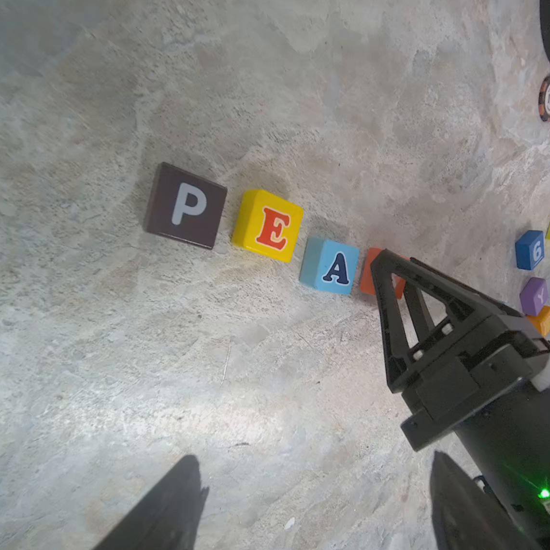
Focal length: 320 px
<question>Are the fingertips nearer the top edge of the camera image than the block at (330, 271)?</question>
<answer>No.</answer>
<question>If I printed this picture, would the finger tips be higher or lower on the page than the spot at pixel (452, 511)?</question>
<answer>In the picture, the finger tips appear higher than the spot at pixel (452, 511).</answer>
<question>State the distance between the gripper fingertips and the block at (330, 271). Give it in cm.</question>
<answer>11.2 cm in a straight line.</answer>
